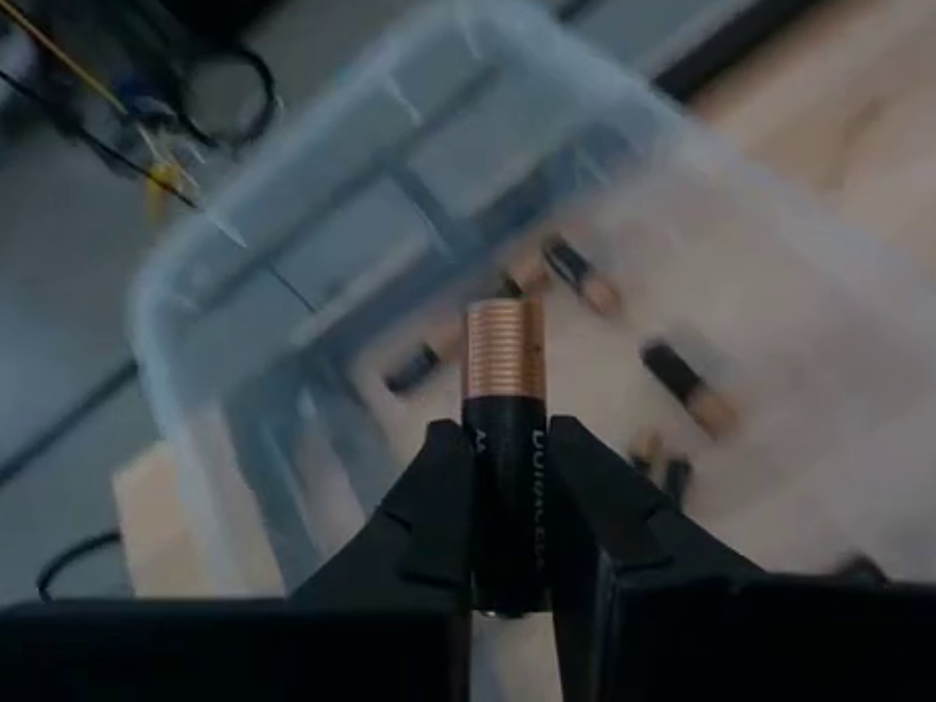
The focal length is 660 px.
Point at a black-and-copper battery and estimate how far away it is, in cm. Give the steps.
Location: (710, 409)
Endpoints: (645, 345), (730, 430)
Size in pixels = √((730 - 645)² + (430 - 345)²) = 120 px
Real size ≈ 5.1 cm
Distance = focal length · real size / size in pixels = 660 · 5.1 / 120 = 28.0 cm
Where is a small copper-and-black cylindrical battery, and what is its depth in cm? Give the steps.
Location: (506, 321)
Endpoints: (500, 301), (508, 615)
Size in pixels = √((508 - 500)² + (615 - 301)²) = 314 px
Real size ≈ 4.5 cm
Distance = focal length · real size / size in pixels = 660 · 4.5 / 314 = 9.5 cm
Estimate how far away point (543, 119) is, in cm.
27.6
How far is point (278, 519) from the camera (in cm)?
34.9
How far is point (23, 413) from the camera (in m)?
1.985
